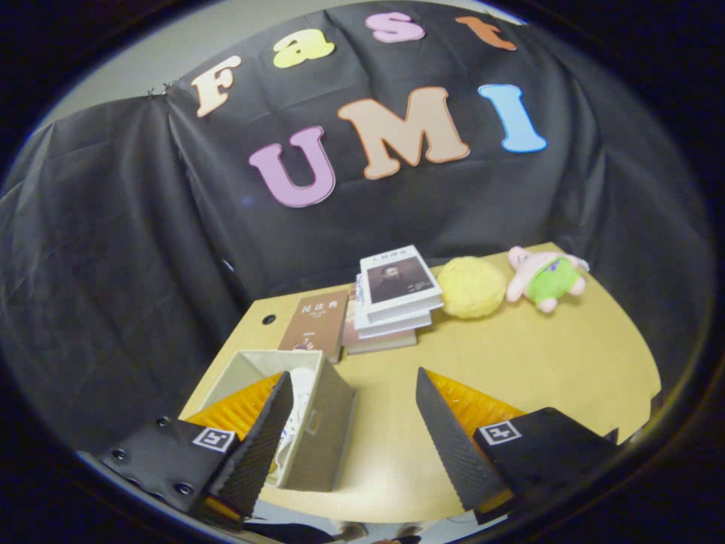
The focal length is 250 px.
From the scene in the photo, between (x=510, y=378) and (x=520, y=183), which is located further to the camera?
(x=520, y=183)

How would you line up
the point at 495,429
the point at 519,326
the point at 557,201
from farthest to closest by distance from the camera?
the point at 557,201 → the point at 519,326 → the point at 495,429

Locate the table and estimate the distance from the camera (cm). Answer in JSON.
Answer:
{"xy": [546, 363], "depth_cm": 35.6}

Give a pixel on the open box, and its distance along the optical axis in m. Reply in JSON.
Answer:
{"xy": [311, 424], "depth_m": 0.265}

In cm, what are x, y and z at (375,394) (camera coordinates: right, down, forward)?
(2.8, 27.9, 44.0)

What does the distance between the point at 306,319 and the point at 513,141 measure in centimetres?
93.2

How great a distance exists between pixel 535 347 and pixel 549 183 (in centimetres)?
65.4

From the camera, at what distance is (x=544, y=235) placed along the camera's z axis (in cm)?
74.4

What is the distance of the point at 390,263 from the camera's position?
0.699 metres

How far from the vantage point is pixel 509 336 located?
0.454 meters

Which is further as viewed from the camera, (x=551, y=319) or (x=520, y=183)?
(x=520, y=183)

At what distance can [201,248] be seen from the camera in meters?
0.899

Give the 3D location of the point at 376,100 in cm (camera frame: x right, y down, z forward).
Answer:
(5.1, -64.0, 61.5)

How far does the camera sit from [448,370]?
441 millimetres

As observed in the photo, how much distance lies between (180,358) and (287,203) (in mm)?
819

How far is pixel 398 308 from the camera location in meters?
0.516

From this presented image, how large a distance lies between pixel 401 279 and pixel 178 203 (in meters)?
0.953

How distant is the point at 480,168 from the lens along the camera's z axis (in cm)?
68.8

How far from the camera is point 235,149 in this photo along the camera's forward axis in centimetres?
77.7
